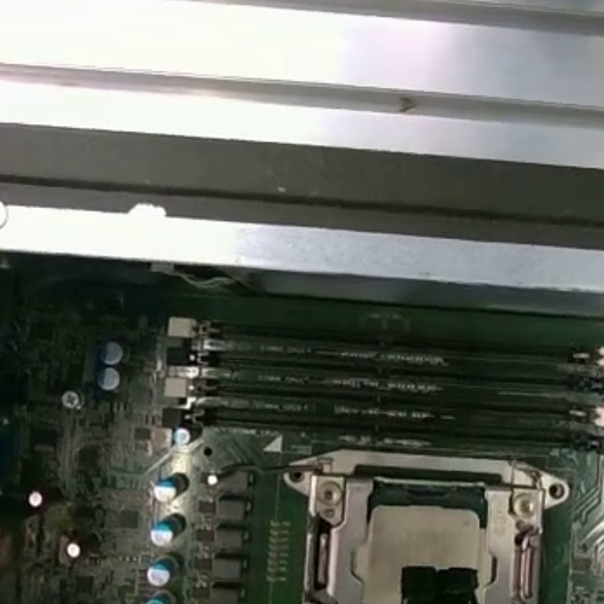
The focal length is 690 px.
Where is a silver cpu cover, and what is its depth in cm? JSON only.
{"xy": [386, 511], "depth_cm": 23.9}
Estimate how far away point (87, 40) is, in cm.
27.3
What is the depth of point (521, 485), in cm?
24.6
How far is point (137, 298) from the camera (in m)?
0.248
